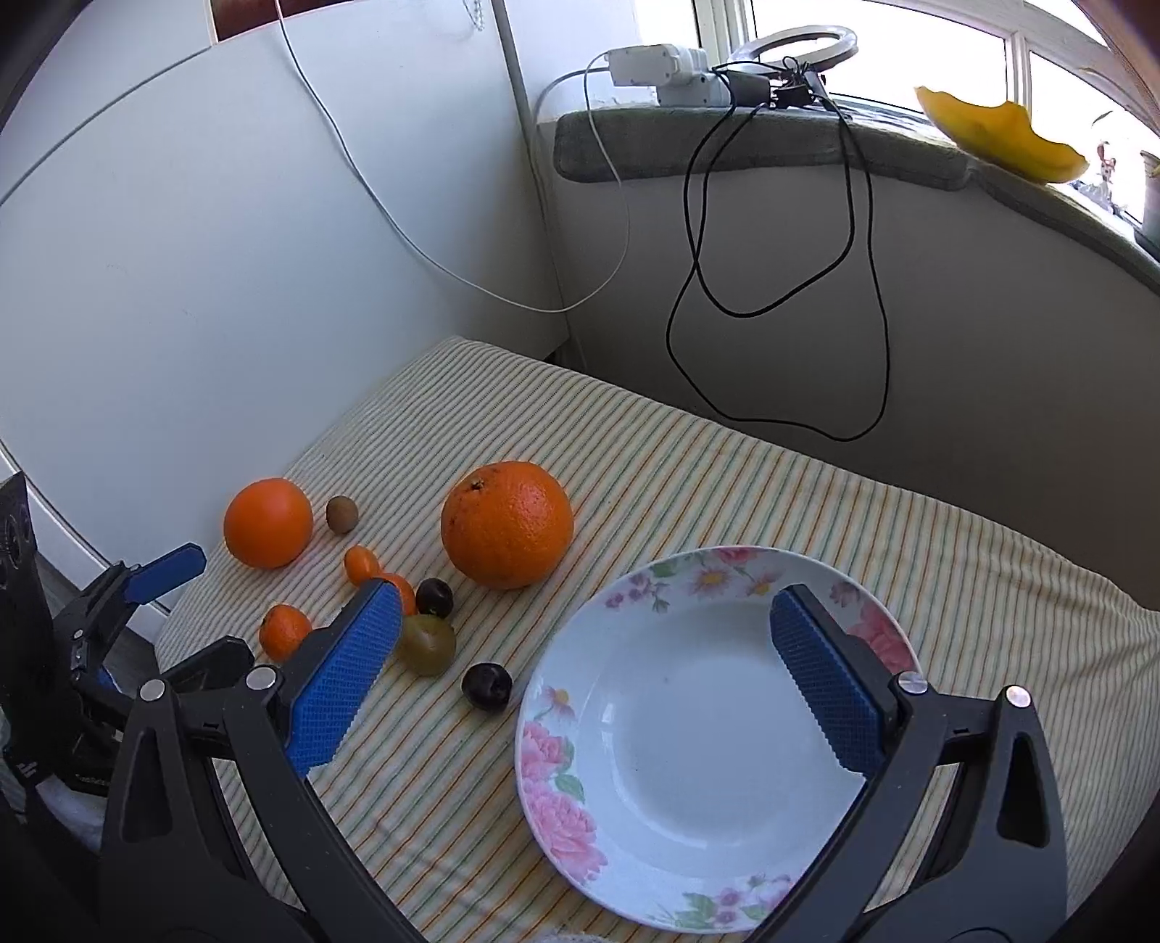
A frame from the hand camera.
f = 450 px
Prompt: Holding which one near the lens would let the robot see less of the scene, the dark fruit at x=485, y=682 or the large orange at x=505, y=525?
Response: the large orange

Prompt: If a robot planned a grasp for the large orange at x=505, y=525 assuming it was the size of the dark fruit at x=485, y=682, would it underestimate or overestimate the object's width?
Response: underestimate

